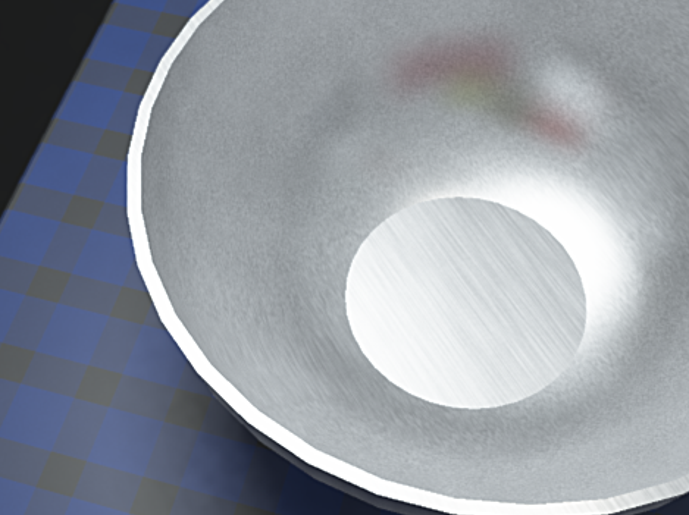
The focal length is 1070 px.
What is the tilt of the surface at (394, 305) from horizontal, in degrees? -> 0°
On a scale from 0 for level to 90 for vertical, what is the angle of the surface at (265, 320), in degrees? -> 45°
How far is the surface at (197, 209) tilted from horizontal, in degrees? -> 62°
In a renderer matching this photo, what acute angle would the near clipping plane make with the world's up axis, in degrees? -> 59°
